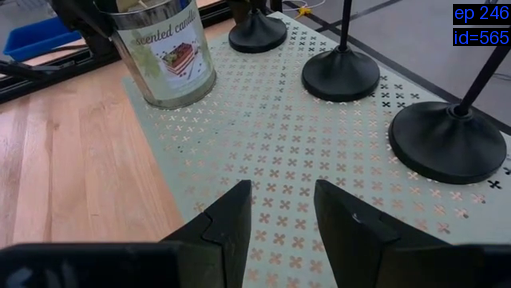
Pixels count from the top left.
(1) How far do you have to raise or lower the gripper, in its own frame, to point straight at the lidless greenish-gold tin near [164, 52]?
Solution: up by 53 mm
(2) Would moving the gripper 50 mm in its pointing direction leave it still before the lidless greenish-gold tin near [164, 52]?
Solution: yes
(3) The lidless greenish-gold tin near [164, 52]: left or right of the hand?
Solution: left
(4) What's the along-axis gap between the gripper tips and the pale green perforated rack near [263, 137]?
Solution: 107 mm
